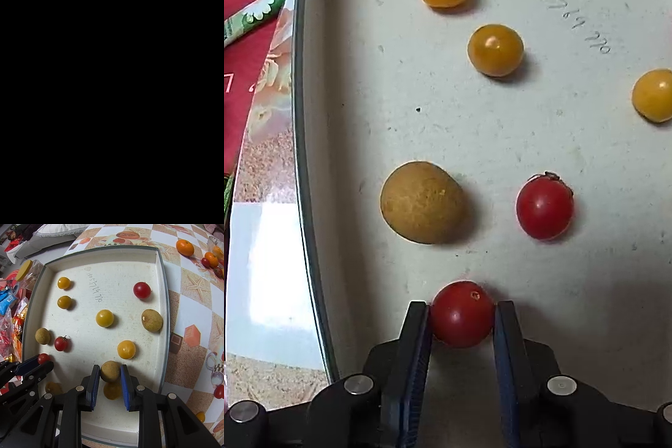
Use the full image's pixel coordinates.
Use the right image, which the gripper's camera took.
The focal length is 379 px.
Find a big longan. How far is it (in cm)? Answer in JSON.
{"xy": [422, 202], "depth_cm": 11.4}
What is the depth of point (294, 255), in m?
0.14
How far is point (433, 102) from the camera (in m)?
0.14
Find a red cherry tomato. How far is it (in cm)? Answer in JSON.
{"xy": [462, 313], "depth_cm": 11.0}
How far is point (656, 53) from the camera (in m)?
0.15
